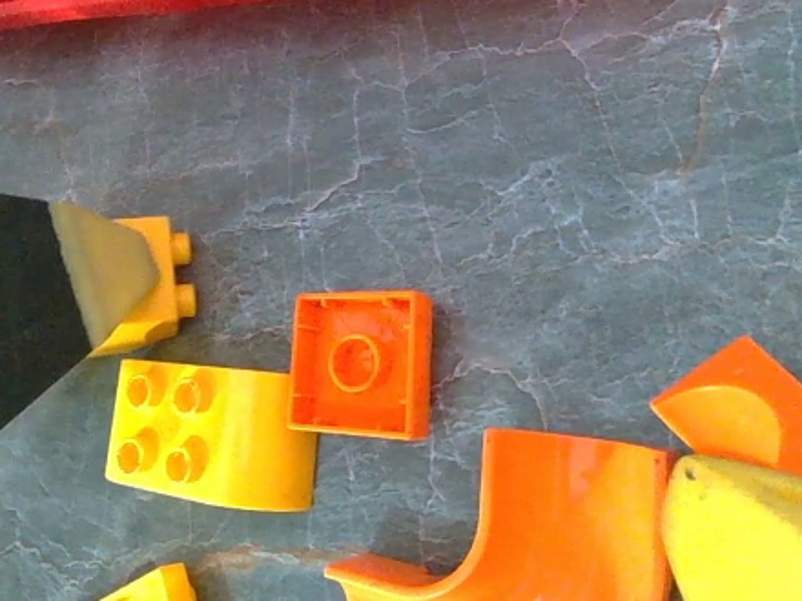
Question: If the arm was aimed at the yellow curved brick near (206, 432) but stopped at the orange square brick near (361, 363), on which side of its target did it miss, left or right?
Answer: right

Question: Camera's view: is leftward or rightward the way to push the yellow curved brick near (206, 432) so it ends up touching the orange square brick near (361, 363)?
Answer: rightward

